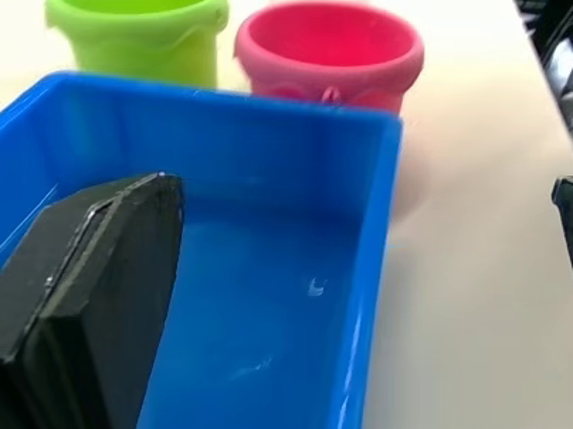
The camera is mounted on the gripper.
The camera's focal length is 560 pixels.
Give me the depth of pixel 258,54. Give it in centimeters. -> Depth: 30.6 centimeters.
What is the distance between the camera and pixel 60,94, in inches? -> I'd say 11.8 inches.
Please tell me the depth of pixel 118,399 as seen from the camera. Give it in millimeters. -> It's about 68 millimeters away.
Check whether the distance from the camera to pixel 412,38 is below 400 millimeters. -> Yes.
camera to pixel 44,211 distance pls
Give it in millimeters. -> 74 millimeters.
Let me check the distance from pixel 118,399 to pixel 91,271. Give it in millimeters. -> Best guess: 17 millimeters.
